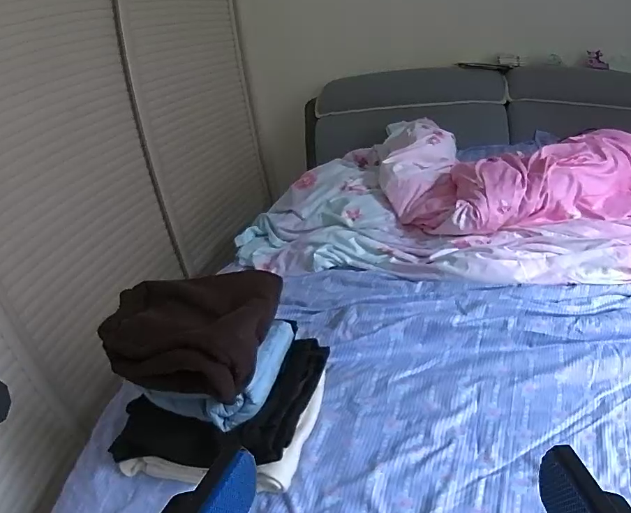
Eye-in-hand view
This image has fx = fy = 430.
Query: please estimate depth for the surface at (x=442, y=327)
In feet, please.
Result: 2.4 ft
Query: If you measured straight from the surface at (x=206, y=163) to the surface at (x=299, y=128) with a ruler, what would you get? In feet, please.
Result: 2.0 ft
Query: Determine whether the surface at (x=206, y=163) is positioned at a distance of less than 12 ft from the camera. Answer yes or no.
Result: Yes
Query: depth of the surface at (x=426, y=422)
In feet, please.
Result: 2.0 ft
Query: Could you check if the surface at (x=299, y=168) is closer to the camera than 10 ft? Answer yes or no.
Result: Yes
